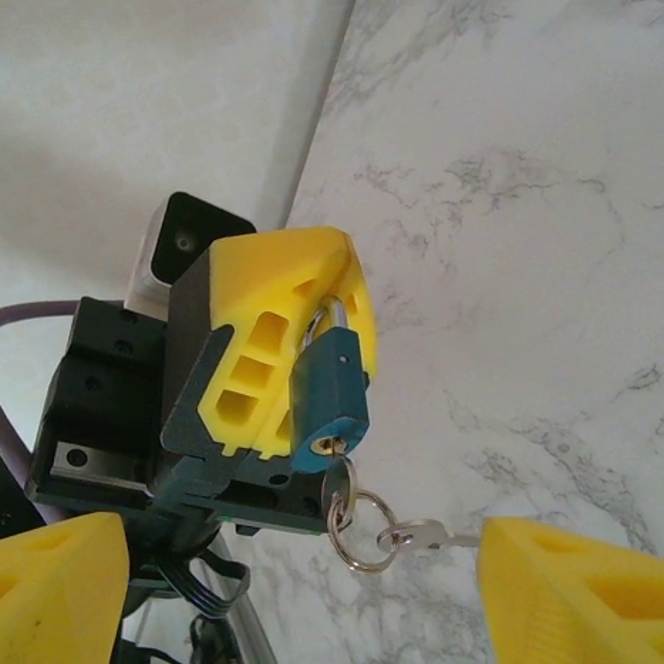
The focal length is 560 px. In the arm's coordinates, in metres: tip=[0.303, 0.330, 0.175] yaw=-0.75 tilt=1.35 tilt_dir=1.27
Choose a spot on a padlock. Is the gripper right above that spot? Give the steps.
Padlock: at (329, 376)
Spot straight below the gripper: right of the picture
Gap right in the picture ~ -0.005 m
Gap up in the picture ~ 0.038 m
Picture right, in the arm's axes = (cos(yaw), sin(yaw)) = (cos(-0.75), sin(-0.75)) = (0.732, -0.682)
Picture up, in the arm's axes = (-sin(yaw), cos(yaw)) = (0.682, 0.732)
Move = gap right * picture right + gap up * picture up = -0.005 * (0.732, -0.682) + 0.038 * (0.682, 0.732) = (0.022, 0.031) m
New position = tip + move = (0.303, 0.330) + (0.022, 0.031) = (0.325, 0.361) m
Length of the move = sqrt(0.022**2 + 0.031**2) = 0.038 m
Lined up (within 0.02 m)? 0.038 >= 0.02, so no
